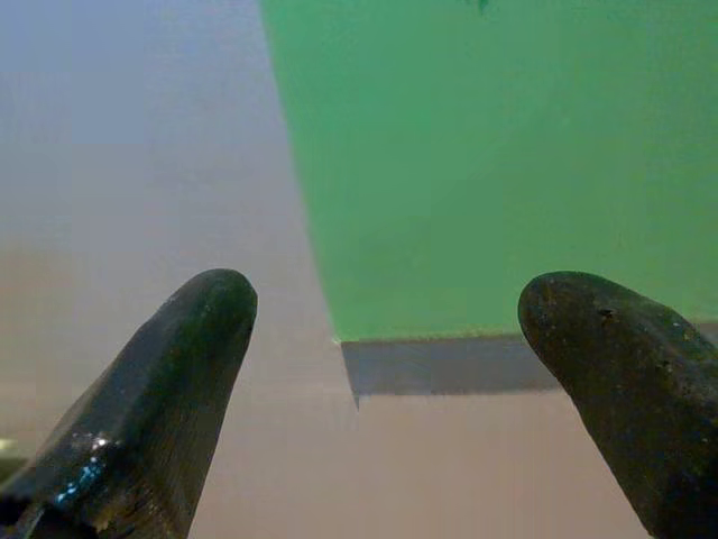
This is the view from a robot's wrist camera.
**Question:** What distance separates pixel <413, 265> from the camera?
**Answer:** 23.5 centimeters

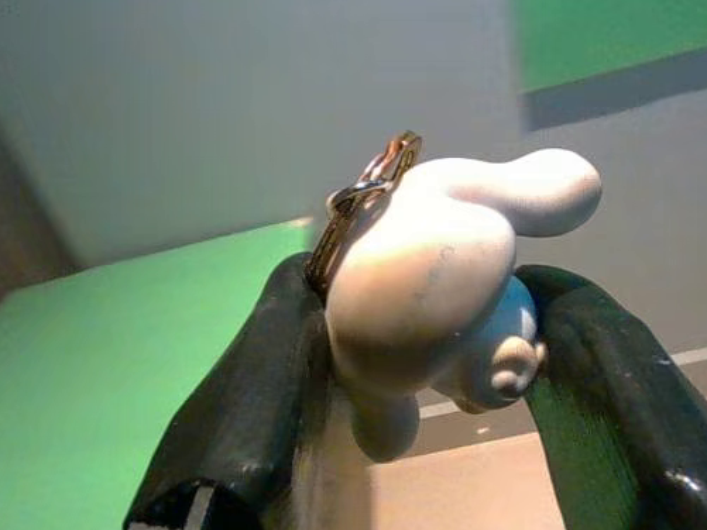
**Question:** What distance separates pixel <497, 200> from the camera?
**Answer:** 8.1 centimeters

